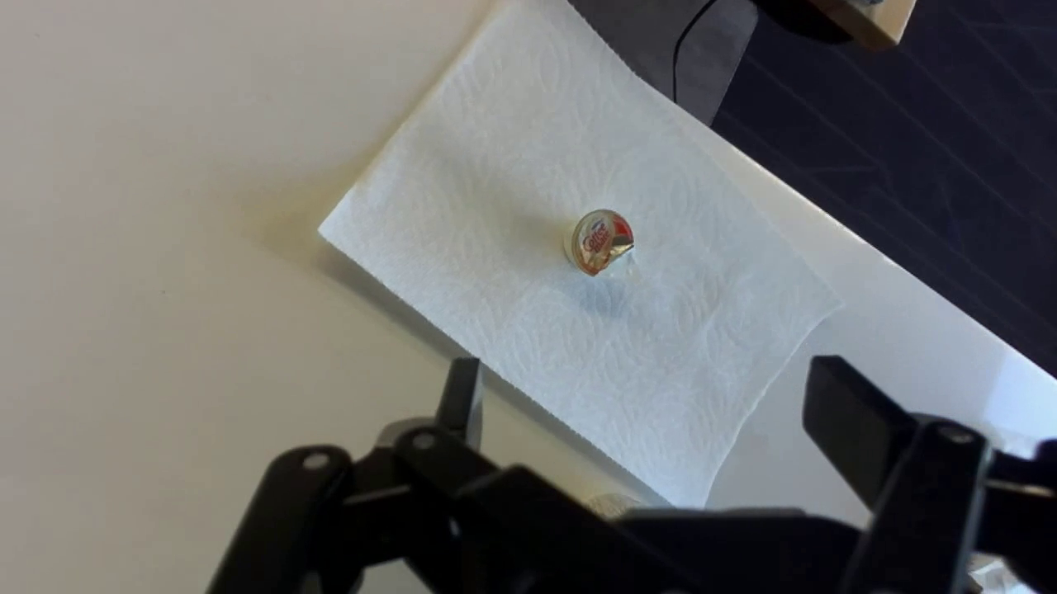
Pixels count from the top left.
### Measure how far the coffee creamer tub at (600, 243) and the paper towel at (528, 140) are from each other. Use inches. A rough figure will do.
3 in

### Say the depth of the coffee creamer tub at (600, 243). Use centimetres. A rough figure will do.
32 cm

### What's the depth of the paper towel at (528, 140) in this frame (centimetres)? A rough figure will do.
32 cm

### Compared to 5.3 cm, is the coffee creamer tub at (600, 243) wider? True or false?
false

